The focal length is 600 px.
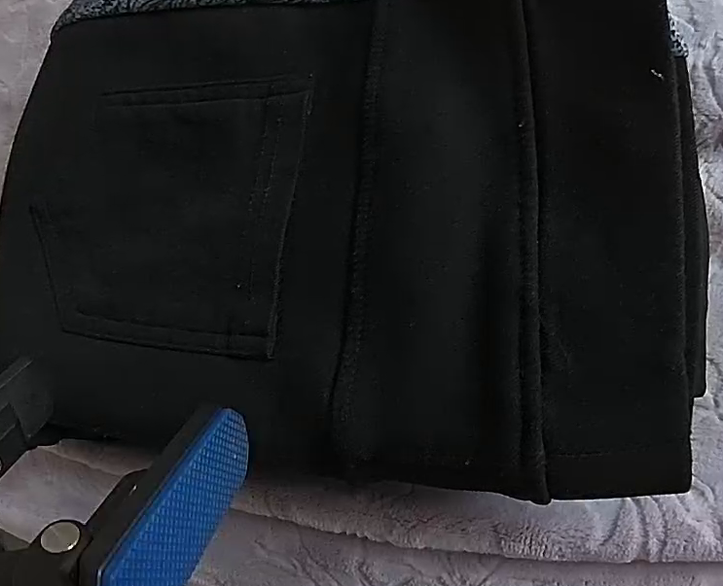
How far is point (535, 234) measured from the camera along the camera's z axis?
0.532 feet

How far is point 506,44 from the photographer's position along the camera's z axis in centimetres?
16.8

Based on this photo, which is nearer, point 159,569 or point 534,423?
point 159,569

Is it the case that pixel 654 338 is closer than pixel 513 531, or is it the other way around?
pixel 654 338

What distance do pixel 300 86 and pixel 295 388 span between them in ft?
0.337

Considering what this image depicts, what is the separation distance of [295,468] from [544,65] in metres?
0.145

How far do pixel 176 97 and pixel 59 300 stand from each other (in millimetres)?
90

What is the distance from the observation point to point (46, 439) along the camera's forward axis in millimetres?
227

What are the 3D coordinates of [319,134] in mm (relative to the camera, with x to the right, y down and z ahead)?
(-15, -52, 196)

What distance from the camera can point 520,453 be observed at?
0.498ft

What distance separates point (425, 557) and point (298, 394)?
90 mm

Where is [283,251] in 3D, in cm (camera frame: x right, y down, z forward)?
(-2.5, -1.3, 19.2)

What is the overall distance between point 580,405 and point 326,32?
0.152 metres

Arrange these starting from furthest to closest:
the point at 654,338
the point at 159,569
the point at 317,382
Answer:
the point at 317,382 > the point at 654,338 > the point at 159,569

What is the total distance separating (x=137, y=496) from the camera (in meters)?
0.092

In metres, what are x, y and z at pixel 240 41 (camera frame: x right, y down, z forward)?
(-0.049, -0.092, 0.208)

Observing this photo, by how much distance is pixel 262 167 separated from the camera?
0.202 metres

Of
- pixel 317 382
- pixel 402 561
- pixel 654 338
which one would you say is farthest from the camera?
pixel 402 561

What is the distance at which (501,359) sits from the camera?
0.518 feet

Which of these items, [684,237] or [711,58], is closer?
[684,237]

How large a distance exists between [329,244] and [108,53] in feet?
0.423

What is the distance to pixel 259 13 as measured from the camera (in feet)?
0.676

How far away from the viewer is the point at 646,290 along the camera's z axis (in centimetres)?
14.8
